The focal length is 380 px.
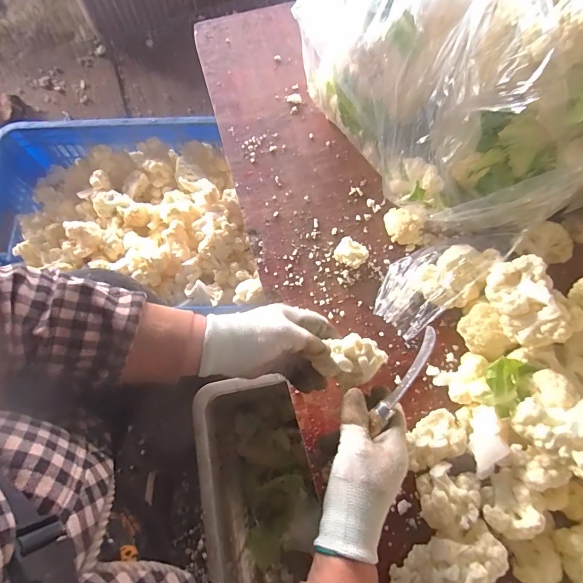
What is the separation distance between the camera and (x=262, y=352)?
1.170ft

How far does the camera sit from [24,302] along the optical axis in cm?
29.9

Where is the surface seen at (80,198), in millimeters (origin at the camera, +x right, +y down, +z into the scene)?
(-367, -162, 659)

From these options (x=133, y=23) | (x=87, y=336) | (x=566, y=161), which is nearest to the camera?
(x=87, y=336)

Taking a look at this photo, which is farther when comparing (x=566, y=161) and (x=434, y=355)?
(x=434, y=355)

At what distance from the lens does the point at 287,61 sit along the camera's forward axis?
609mm

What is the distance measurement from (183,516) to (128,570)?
0.54 metres

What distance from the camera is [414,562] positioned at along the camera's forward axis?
0.38 m

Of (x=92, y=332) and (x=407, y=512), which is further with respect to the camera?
(x=407, y=512)

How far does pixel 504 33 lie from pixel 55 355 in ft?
1.56

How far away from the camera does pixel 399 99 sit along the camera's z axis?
16.26 inches

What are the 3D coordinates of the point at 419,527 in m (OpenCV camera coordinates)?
(0.135, 0.249, 0.400)

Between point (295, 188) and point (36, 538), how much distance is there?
0.46 metres

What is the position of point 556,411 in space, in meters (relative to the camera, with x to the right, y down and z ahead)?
(0.237, 0.107, 0.339)

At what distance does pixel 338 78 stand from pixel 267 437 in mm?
603

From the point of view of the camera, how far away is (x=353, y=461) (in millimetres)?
320

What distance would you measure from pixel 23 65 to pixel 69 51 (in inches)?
5.55

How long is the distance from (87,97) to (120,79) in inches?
4.22

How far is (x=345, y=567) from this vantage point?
0.29m

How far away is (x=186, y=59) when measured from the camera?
1207 mm

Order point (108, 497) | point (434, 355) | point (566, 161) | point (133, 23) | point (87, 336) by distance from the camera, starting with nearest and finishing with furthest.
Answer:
point (108, 497)
point (87, 336)
point (566, 161)
point (434, 355)
point (133, 23)

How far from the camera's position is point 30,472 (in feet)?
0.80

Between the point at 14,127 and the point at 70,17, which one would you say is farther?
the point at 70,17
